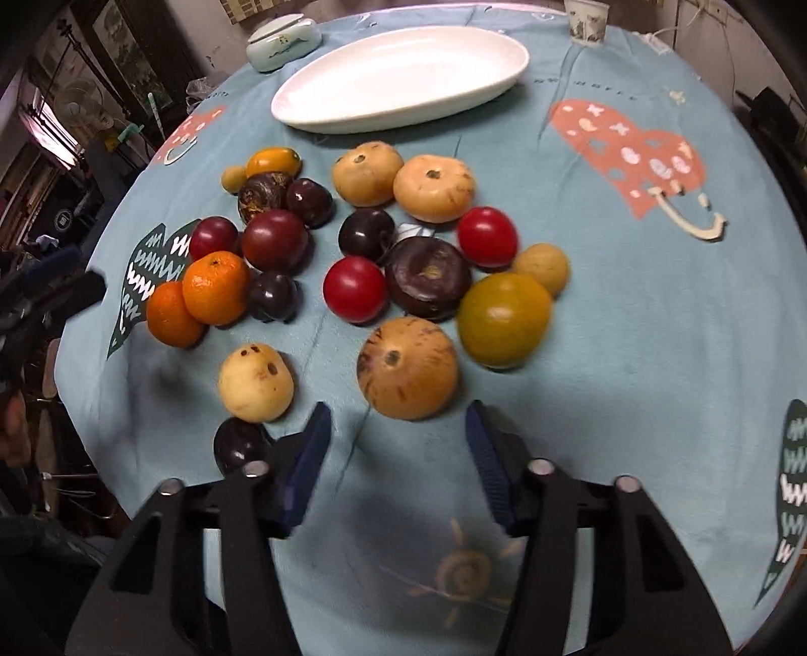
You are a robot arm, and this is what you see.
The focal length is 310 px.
In image coordinates, is the pale yellow fruit at (x=256, y=382) located right or left of the empty white oval plate at (x=399, y=76)?
Left
Seen from the camera, does the empty white oval plate at (x=399, y=76) appear closer or farther than the yellow-green fruit at (x=503, y=319)?
Farther
Imagine someone sliding the brown speckled fruit at (x=407, y=369) over to the pale yellow fruit at (x=256, y=382). Right or left, in the image?
Left
Using the empty white oval plate at (x=399, y=76) as the anchor, which vertical direction in the image is the yellow-green fruit at (x=503, y=319)? Answer up or down.
Down
Which horizontal direction does the yellow-green fruit at (x=503, y=319) take toward the dark plum at (x=240, y=444) in this image, right or left?
Left
